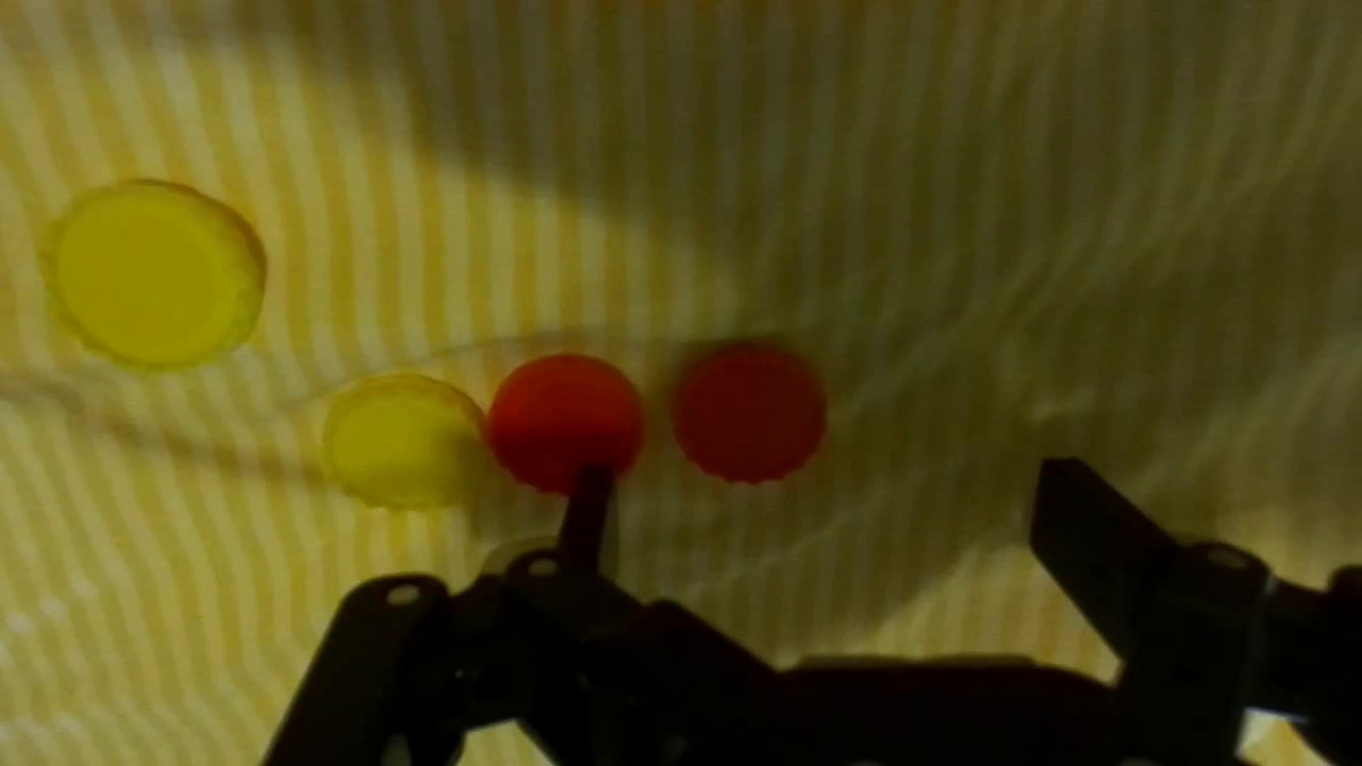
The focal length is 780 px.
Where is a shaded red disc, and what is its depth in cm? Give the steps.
Position in the image: (751, 413)
Opposite edges: (671, 411), (826, 411)
Size in the image = 826 - 671 = 155 px
Real size ≈ 3.0 cm
Depth = focal length * real size / size in the image = 780 * 3.0 / 155 = 15.1 cm
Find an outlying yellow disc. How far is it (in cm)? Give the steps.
Position in the image: (155, 275)
Opposite edges: (155, 180), (155, 369)
Size in the image = 369 - 180 = 189 px
Real size ≈ 3.3 cm
Depth = focal length * real size / size in the image = 780 * 3.3 / 189 = 13.6 cm
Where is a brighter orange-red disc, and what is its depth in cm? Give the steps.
Position in the image: (565, 416)
Opposite edges: (493, 449), (638, 393)
Size in the image = sqrt((638 - 493)^2 + (449 - 393)^2) = 155 px
Real size ≈ 3.1 cm
Depth = focal length * real size / size in the image = 780 * 3.1 / 155 = 15.6 cm
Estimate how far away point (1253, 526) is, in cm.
15.4
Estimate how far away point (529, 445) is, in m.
0.154
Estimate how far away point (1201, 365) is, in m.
0.151
